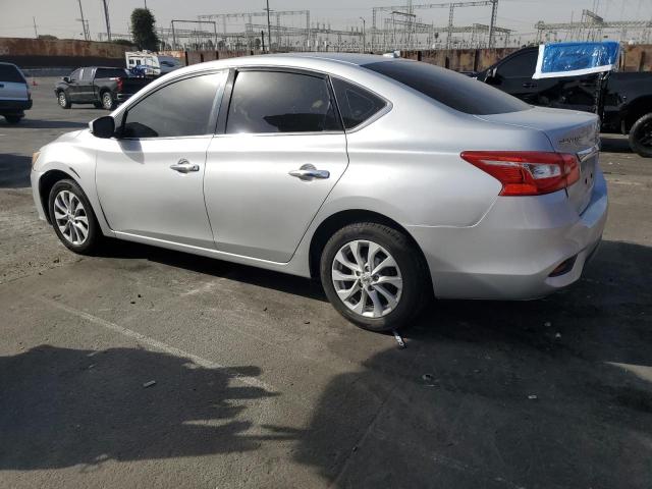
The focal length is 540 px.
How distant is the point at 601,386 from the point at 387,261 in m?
1.34

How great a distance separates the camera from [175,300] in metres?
4.08

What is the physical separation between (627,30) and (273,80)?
5297cm

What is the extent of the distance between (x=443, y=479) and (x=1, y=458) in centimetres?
194

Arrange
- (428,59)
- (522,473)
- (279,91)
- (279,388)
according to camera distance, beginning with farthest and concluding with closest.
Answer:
1. (428,59)
2. (279,91)
3. (279,388)
4. (522,473)

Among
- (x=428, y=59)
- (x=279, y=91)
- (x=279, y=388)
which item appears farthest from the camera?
(x=428, y=59)

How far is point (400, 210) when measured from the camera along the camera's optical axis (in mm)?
3117

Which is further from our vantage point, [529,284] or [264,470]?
[529,284]

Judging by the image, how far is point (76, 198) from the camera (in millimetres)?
4789

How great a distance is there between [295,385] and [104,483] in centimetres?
104

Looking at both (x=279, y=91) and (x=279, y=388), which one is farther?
(x=279, y=91)

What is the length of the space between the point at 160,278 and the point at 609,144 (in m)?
10.8

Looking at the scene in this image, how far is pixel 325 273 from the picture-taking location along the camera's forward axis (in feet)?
11.7

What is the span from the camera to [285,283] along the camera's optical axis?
4363 mm

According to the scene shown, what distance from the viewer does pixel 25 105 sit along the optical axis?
642 inches

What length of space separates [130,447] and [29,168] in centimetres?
840

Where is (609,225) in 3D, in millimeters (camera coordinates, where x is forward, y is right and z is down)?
(5719, 2993, -199)

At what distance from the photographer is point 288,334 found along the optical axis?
3.52 meters

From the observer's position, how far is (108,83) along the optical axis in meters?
21.2

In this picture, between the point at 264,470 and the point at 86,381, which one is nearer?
the point at 264,470

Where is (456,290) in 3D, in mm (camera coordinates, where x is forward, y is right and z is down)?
(3184, 769, 272)

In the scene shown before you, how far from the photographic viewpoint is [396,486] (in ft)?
7.28

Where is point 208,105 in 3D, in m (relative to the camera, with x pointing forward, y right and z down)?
(3.97, -0.86, -1.02)
